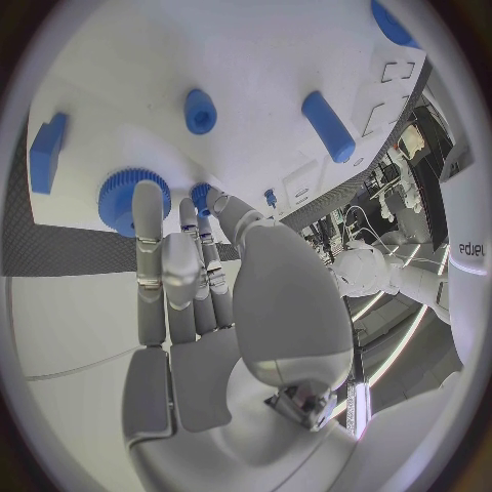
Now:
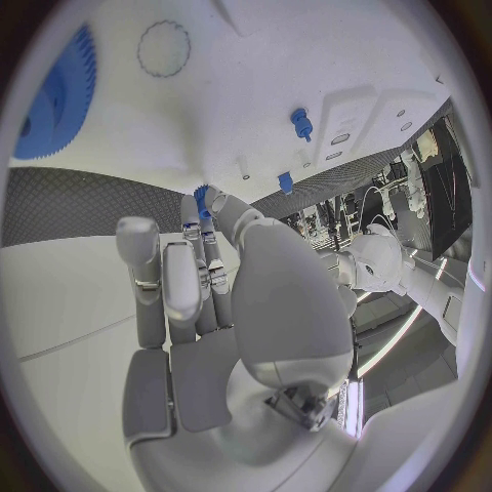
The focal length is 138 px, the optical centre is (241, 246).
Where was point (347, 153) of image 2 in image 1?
[315, 193]
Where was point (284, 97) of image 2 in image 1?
[257, 189]
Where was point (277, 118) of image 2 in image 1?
[255, 198]
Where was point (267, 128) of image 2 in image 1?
[250, 203]
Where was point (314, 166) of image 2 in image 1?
[290, 208]
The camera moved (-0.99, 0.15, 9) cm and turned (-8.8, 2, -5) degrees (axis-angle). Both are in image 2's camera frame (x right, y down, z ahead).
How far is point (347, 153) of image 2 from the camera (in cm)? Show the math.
Same point in image 1: (315, 193)
Lens distortion: too large to triangulate
Estimated depth ≈ 15.8 cm
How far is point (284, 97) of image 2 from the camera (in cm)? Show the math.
Same point in image 1: (257, 189)
Lens distortion: too large to triangulate
Estimated depth ≈ 7.4 cm
